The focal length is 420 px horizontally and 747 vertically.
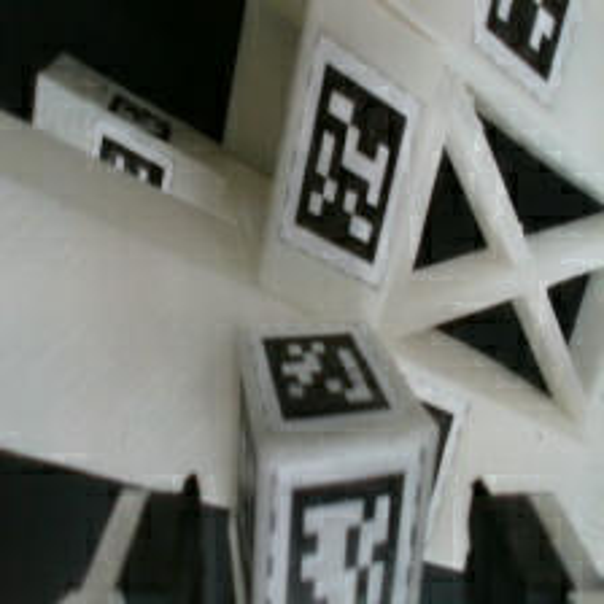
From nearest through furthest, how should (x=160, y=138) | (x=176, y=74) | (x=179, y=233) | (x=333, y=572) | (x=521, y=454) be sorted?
1. (x=333, y=572)
2. (x=179, y=233)
3. (x=521, y=454)
4. (x=160, y=138)
5. (x=176, y=74)

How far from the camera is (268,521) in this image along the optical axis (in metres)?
0.07

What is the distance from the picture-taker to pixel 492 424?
0.12m

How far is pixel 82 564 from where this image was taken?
199mm

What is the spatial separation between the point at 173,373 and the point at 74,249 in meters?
0.02

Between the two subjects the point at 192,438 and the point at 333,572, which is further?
the point at 192,438

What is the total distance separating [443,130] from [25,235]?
8.8 centimetres

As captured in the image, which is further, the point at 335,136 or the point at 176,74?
the point at 176,74

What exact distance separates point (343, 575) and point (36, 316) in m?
0.07

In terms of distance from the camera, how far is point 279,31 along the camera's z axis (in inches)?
6.75

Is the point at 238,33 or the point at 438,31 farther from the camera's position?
the point at 238,33

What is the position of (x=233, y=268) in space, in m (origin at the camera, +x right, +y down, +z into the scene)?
(-0.016, -0.004, 0.095)

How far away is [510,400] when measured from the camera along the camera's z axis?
11.9cm

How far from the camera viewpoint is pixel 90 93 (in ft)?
0.47

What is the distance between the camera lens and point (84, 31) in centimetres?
16.0

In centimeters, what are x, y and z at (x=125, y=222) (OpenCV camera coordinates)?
(-3.7, -0.9, 8.8)

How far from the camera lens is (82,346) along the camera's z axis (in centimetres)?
8.9

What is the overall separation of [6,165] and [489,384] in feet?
0.39

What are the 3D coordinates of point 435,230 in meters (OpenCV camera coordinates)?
(0.061, -0.018, 0.201)

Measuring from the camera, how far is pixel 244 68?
171 mm

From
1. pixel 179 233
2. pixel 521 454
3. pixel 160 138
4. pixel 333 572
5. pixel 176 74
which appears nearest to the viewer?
pixel 333 572

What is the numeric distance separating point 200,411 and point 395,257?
0.05m

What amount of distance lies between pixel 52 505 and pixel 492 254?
0.19 meters
